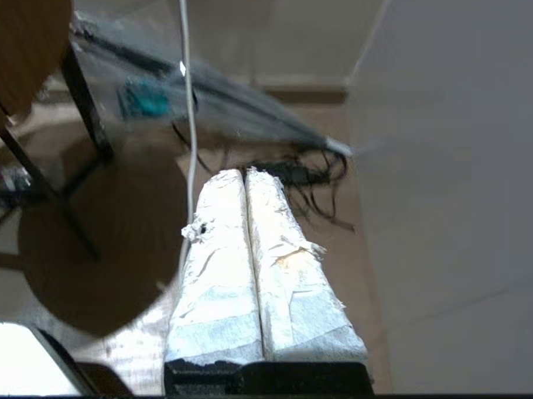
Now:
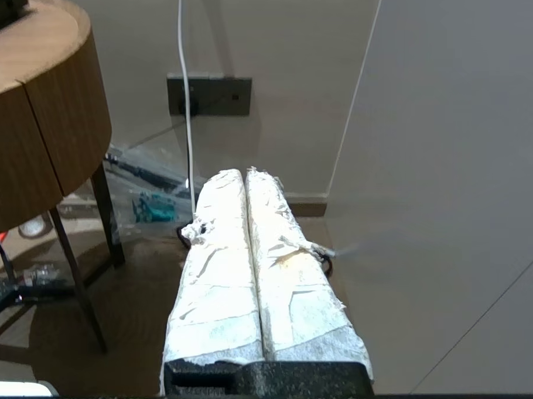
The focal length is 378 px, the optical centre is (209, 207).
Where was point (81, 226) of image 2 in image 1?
[62, 113]
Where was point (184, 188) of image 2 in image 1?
[179, 75]
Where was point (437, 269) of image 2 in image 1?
[487, 209]
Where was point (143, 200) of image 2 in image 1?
[131, 91]
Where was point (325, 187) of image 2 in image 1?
[349, 70]
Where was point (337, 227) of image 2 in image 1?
[358, 120]
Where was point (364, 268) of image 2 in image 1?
[385, 179]
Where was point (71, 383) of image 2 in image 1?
[66, 290]
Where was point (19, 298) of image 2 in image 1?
[1, 202]
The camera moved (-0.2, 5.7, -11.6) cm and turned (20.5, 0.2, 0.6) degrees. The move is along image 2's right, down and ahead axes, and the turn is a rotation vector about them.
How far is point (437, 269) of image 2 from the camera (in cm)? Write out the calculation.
Match in image 1: (487, 209)
Lens distortion: small
Corrected for the turn = (487, 209) rotated by (-20.5, -0.2, -0.6) degrees = (505, 347)
Disparity in y = 347 - 269 = 78 px
Pixels from centre = 347 - 207 = 140 px
Depth = (focal length * move down - pixels from centre * move ahead) / disparity = (378 * 5.7 - 140 * (-11.6)) / 78 = (2154.6 - (-1624)) / 78 = 3778.6 / 78 = 48.4 cm
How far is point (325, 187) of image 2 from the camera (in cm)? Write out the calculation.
Match in image 1: (349, 70)
Lens distortion: small
Corrected for the turn = (349, 70) rotated by (-20.5, -0.2, -0.6) degrees = (338, 210)
Disparity in y = 210 - 187 = 23 px
Pixels from centre = 210 - 207 = 3 px
Depth = (focal length * move down - pixels from centre * move ahead) / disparity = (378 * 5.7 - 3 * (-11.6)) / 23 = (2154.6 - (-34.8)) / 23 = 2189.4 / 23 = 95.2 cm
